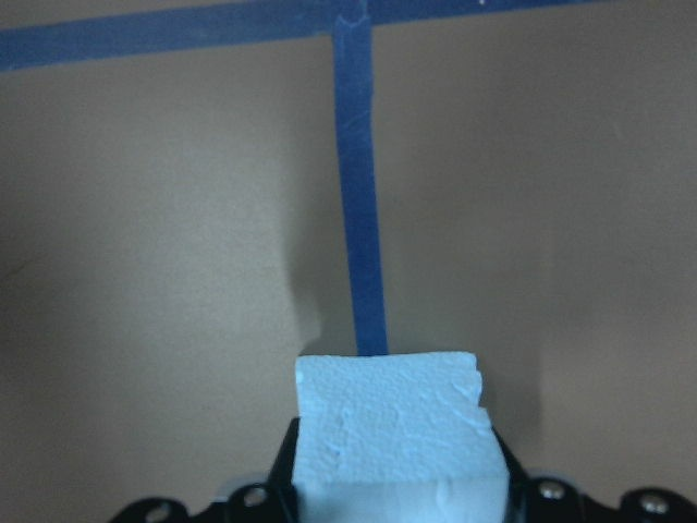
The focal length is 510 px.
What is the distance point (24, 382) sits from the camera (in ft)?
0.577

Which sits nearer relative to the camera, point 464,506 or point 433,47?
point 464,506

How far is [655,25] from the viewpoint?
0.129 m

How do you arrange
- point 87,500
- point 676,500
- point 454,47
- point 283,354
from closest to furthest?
point 676,500, point 454,47, point 283,354, point 87,500

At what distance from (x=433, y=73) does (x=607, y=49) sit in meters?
0.045

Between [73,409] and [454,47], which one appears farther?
[73,409]

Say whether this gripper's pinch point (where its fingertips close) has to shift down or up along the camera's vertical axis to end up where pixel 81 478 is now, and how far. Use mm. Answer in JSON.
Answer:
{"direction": "down", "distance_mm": 25}

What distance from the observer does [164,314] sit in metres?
0.164

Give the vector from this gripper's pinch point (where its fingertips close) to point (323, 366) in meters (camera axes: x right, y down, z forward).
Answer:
(-0.020, -0.024, 0.002)

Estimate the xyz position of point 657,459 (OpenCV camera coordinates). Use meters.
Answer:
(0.109, 0.070, 0.179)

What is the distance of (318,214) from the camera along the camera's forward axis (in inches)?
5.91

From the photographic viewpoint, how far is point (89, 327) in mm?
167

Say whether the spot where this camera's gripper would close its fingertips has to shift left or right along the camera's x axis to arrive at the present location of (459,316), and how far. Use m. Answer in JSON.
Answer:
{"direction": "right", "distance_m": 0.023}

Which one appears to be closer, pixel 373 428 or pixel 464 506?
pixel 464 506

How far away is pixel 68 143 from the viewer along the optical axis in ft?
0.476

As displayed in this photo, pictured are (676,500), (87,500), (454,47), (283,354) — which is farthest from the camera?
(87,500)

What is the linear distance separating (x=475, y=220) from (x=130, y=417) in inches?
5.38

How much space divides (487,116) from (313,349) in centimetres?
8.9

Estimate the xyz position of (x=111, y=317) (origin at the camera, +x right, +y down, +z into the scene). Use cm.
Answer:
(-7.8, 1.8, 16.5)

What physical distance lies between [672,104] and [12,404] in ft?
0.759

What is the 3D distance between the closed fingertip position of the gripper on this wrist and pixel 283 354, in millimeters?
44

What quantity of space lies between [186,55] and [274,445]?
131mm

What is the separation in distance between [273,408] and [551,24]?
0.144 metres

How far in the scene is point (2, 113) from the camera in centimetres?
14.3

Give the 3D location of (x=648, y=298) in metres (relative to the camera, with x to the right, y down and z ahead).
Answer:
(0.092, 0.011, 0.157)

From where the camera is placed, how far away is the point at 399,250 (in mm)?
153

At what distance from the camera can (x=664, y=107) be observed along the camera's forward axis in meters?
0.136
